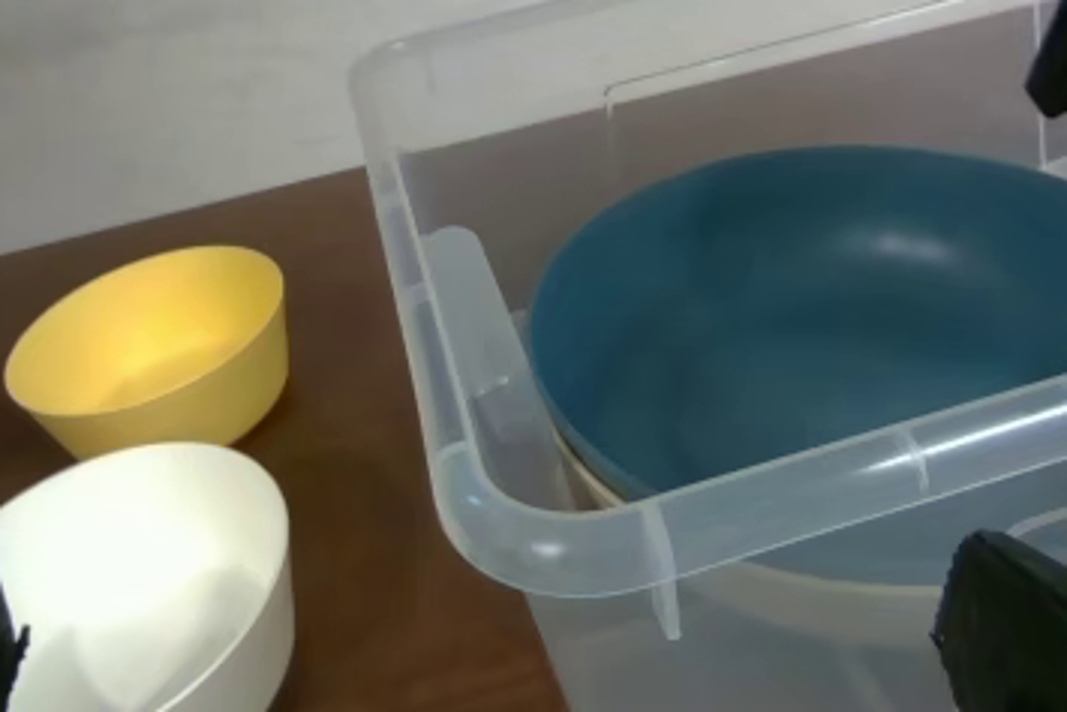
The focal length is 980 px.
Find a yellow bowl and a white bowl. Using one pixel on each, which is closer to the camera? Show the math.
Yellow bowl: pixel (154, 352), depth ≈ 44.7 cm
White bowl: pixel (139, 545), depth ≈ 33.9 cm
Comparison: 33.9 < 44.7
Answer: white bowl
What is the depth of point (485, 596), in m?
0.312
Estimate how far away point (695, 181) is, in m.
0.372
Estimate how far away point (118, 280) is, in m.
0.446
